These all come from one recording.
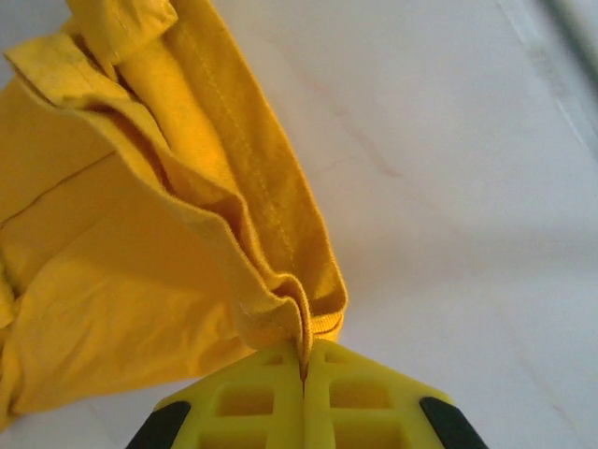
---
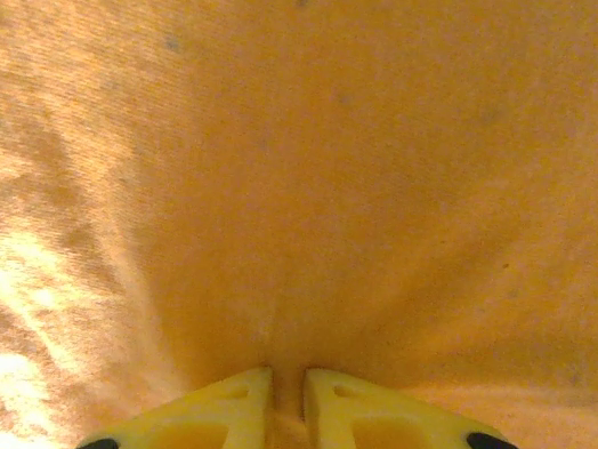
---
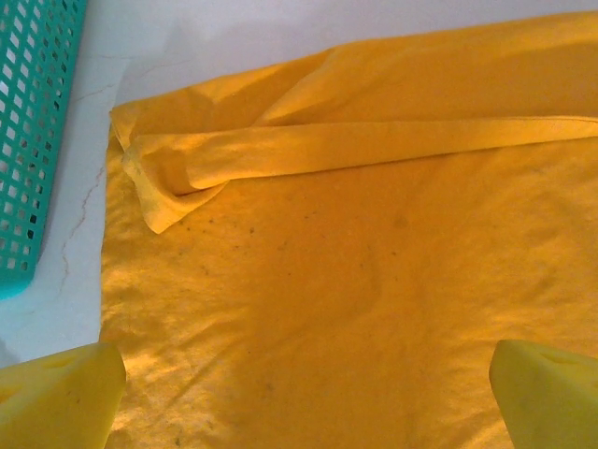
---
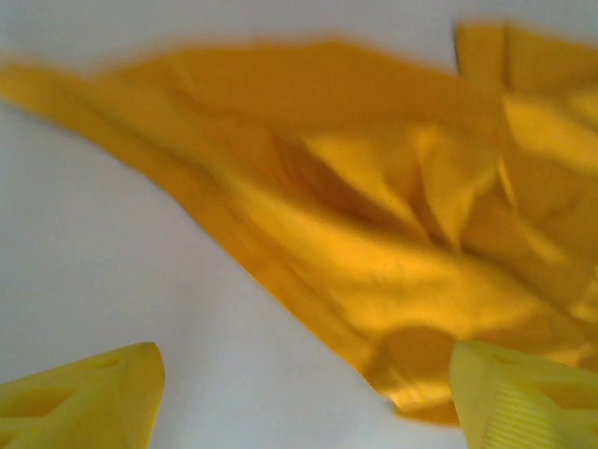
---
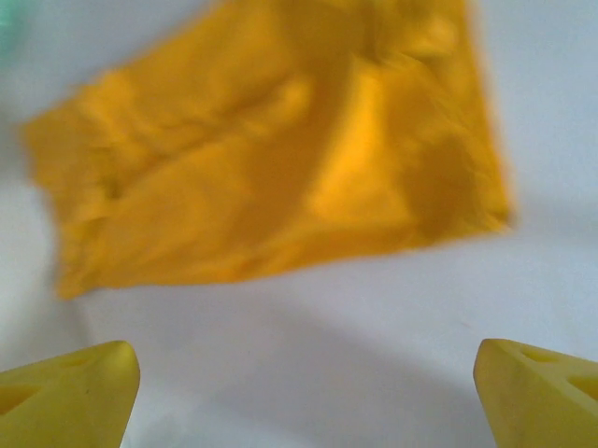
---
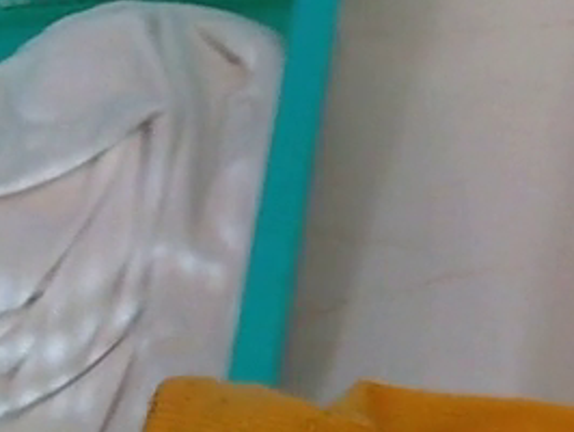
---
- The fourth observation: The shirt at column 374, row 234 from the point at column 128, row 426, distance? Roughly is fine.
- about 18 cm
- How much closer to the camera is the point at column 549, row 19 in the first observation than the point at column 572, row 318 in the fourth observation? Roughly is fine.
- 14 cm
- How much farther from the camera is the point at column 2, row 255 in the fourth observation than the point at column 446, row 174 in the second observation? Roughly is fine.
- 14 cm
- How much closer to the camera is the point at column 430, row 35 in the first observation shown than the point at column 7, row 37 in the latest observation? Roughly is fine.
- 28 cm
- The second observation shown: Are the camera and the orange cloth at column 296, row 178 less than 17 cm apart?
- yes
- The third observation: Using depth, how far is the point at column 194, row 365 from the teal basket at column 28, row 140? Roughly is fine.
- about 18 cm
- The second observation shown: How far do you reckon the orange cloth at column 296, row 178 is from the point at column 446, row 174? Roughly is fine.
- about 2 cm
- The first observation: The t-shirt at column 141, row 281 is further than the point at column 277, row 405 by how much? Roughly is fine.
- about 19 cm
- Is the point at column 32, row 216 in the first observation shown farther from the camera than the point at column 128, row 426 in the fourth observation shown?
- yes
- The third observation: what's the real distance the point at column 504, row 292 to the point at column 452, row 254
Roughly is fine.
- about 4 cm
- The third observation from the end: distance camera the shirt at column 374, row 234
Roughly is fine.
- about 23 cm
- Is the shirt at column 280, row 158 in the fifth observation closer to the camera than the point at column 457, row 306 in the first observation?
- no
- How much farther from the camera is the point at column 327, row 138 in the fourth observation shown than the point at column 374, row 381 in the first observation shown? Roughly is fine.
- 17 cm
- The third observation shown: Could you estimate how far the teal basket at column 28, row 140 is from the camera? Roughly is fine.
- about 23 cm
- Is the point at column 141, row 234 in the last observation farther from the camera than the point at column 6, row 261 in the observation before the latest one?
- no
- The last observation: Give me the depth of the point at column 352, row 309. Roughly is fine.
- about 32 cm
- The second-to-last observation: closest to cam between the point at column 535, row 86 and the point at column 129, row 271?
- the point at column 535, row 86
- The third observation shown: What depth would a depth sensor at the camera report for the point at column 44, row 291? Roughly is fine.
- about 25 cm
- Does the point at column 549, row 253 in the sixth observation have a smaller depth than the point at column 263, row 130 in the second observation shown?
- no
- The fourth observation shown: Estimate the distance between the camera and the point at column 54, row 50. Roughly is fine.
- about 23 cm
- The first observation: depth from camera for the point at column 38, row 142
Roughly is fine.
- about 25 cm
